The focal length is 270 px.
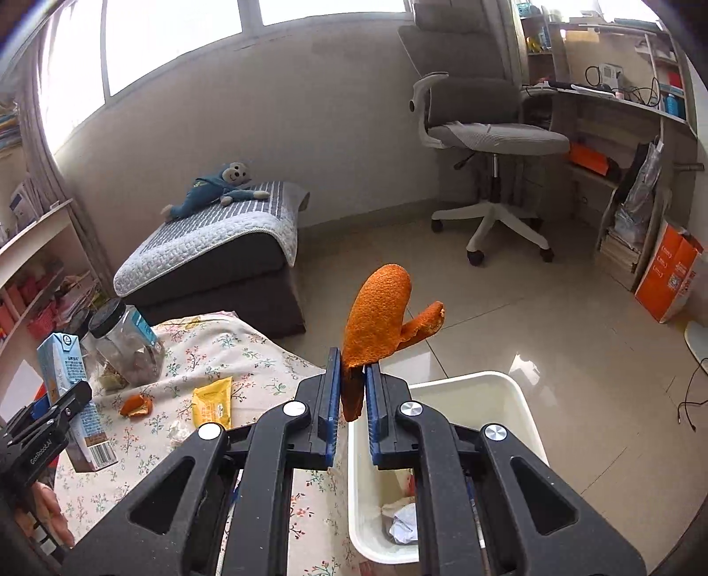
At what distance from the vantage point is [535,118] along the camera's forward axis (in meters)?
0.896

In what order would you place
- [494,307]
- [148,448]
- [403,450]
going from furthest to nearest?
[494,307] > [148,448] > [403,450]

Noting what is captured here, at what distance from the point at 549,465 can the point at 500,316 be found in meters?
0.459

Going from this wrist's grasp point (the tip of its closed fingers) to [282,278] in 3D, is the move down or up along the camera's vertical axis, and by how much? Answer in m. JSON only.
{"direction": "up", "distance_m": 0.067}

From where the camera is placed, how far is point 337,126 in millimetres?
1036

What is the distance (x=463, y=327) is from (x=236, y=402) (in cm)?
61.5

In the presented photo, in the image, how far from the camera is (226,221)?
24.71 inches

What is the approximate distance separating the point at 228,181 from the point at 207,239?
35.2 cm

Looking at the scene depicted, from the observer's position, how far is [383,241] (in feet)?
3.945

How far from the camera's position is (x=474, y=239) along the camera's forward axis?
94.0 cm

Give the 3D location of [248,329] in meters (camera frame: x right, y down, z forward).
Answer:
(-0.210, 0.079, 0.509)

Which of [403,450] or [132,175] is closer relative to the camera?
[403,450]

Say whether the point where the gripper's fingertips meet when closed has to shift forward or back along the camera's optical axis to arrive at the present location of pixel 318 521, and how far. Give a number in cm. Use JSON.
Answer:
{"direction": "forward", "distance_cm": 8.0}

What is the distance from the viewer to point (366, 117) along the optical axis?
103.5 centimetres

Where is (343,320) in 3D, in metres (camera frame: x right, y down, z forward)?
(-0.035, 0.093, 0.843)

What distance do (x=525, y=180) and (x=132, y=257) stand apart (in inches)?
65.49

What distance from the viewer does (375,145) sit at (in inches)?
44.11

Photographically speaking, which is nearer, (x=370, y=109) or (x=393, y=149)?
(x=370, y=109)

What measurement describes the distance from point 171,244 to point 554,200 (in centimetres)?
157.8

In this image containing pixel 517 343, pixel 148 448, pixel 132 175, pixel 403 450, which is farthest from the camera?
pixel 132 175

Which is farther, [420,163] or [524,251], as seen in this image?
[420,163]

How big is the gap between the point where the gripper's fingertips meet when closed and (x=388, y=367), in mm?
571

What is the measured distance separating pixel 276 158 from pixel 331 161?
247 millimetres

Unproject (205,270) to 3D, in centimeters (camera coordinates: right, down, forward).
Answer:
(-37.3, -4.9, 61.0)

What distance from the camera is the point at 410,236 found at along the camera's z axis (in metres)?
1.189

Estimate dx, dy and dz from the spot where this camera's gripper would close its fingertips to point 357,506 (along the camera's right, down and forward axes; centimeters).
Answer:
(0.2, 18.6, 8.7)

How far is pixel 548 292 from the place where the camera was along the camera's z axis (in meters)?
0.756
